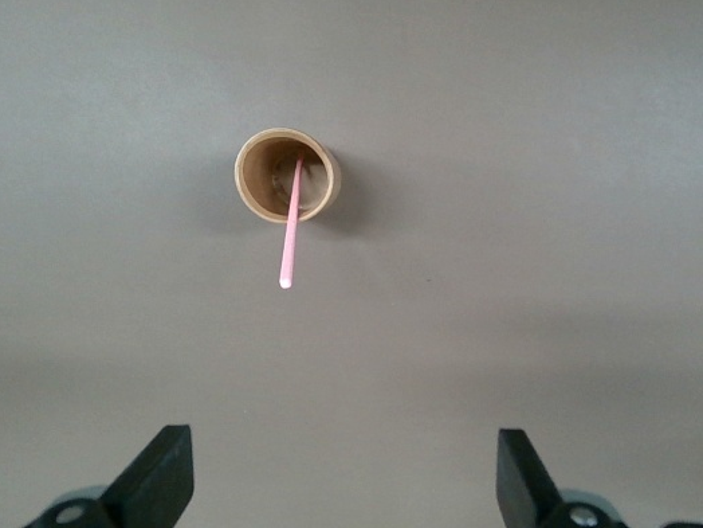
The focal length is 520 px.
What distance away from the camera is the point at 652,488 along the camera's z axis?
58.3cm

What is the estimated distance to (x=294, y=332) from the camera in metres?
0.58

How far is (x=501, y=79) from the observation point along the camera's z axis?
1.730 ft

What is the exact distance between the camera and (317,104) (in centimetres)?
54.3

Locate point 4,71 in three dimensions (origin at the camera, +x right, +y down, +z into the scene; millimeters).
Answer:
(-362, -201, 559)

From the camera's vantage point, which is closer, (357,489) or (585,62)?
(585,62)

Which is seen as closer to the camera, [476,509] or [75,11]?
[75,11]

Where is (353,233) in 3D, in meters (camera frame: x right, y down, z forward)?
(0.003, -0.033, 0.561)

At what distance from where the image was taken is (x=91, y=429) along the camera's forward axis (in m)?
0.61

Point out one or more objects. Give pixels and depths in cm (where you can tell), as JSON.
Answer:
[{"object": "brown cup", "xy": [285, 178]}, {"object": "chopstick", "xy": [293, 229], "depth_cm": 39.9}]

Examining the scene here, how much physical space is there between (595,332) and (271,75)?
44.6 cm

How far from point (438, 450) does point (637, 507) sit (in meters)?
0.25

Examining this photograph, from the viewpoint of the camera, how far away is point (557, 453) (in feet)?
1.91

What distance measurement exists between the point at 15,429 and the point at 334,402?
1.197ft

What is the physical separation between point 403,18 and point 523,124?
167 millimetres

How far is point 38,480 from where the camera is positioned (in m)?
0.62

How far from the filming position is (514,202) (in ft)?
1.79
